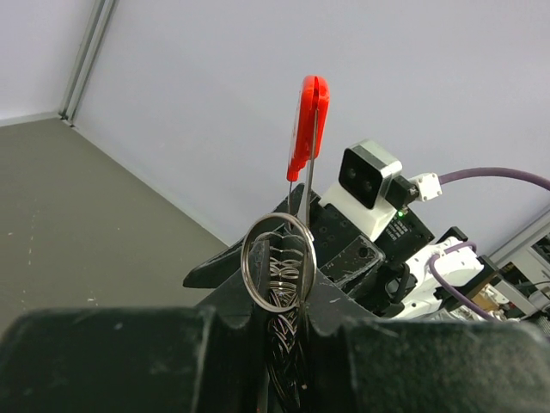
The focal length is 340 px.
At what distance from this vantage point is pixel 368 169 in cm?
25.1

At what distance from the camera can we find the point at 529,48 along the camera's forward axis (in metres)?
0.604

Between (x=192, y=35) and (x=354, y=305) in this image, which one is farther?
(x=192, y=35)

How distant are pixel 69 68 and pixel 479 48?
887 millimetres

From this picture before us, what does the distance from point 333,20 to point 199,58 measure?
29.8 centimetres

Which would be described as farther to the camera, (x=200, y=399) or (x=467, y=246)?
(x=467, y=246)

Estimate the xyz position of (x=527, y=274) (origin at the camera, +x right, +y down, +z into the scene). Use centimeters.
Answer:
(65.0, 17.8, 87.1)

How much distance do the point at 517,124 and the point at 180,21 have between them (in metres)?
0.726

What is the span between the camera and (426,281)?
43.8cm

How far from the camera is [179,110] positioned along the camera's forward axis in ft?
2.602

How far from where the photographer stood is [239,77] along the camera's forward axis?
0.734 m

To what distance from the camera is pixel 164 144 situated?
83.3cm

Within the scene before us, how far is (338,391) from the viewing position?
0.029 metres

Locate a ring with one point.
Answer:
(277, 262)

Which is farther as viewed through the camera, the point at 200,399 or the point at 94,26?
the point at 94,26

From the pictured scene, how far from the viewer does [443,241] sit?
0.514m

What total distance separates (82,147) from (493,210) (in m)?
0.941

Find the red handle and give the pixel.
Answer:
[307, 125]

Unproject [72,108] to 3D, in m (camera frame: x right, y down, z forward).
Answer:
(-0.528, -0.251, 0.849)
